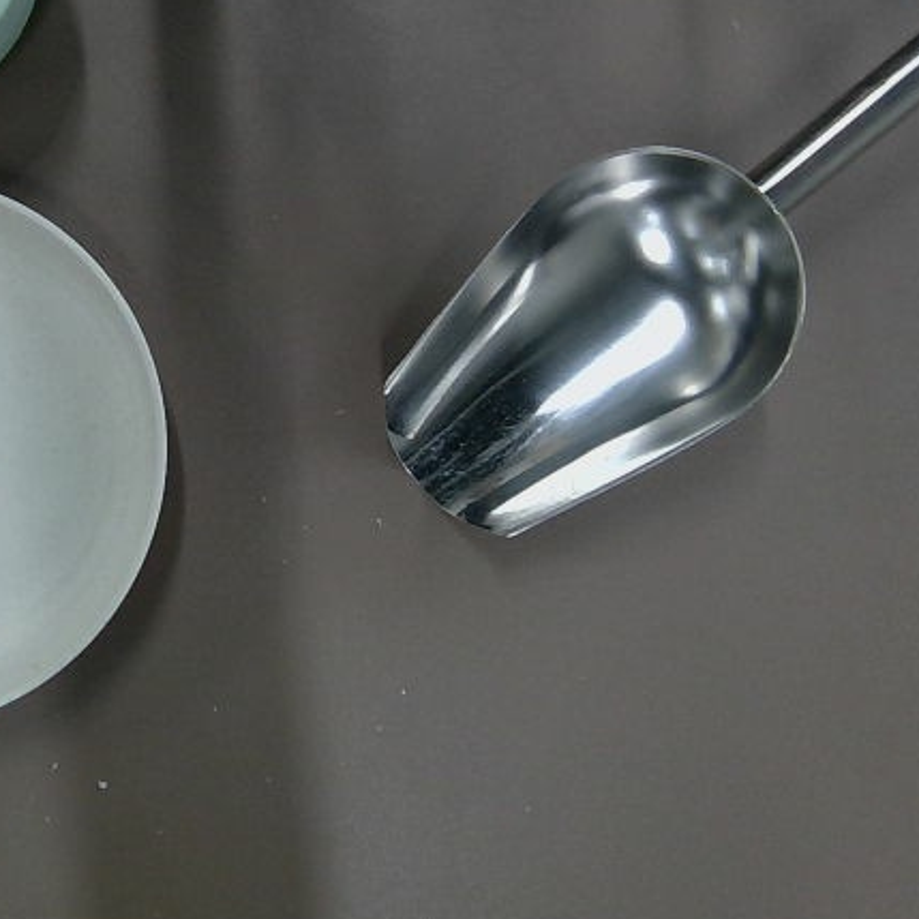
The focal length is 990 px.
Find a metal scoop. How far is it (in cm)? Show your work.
Location: (633, 313)
Opposite edges: (662, 148), (779, 372)
Size in the image = √((779 − 662)² + (372 − 148)²) = 253 px
Physical size ≈ 8.2 cm
Depth = focal length × physical size / size in the image = 990 × 8.2 / 253 = 32.1 cm
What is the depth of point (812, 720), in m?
0.35
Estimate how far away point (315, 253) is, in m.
0.37
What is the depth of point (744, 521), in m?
0.36
